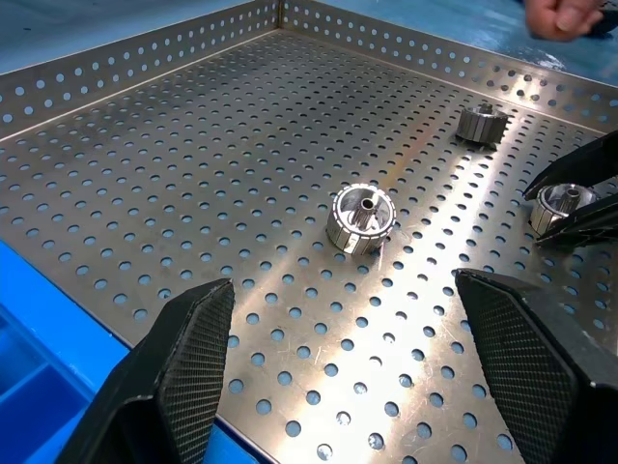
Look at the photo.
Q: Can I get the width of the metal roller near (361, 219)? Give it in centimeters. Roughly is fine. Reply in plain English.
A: It measures about 4 cm.
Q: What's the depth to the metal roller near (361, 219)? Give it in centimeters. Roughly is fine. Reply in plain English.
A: It's about 24 cm away.
